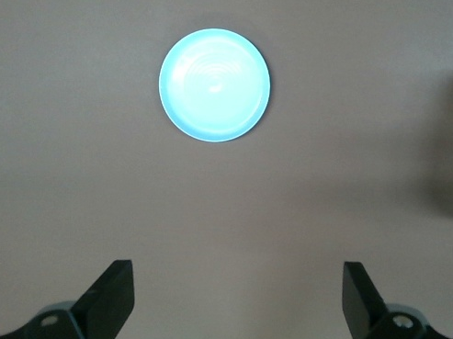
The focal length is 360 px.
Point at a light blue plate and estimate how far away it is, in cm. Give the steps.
Position in the image: (213, 74)
Opposite edges: (214, 28), (214, 141)
Size in the image = 141 - 28 = 113 px
True size ~ 18.5 cm
Depth = focal length * true size / size in the image = 360 * 18.5 / 113 = 58.9 cm
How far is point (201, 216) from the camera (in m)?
0.641
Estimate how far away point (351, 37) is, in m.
0.583
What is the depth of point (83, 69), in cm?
61.1
